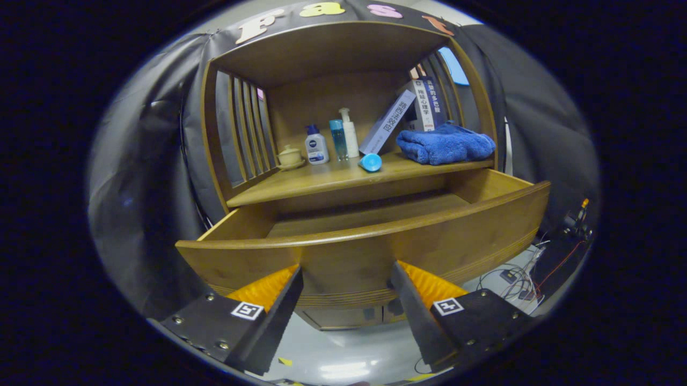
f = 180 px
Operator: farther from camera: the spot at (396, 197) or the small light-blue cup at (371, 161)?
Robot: spot at (396, 197)
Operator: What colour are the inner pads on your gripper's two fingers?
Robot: They are orange.
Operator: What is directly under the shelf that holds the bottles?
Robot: An open wooden drawer is directly under that shelf.
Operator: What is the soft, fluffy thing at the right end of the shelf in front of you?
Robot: A towel
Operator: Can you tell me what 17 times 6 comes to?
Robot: 17 times 6 is 102.
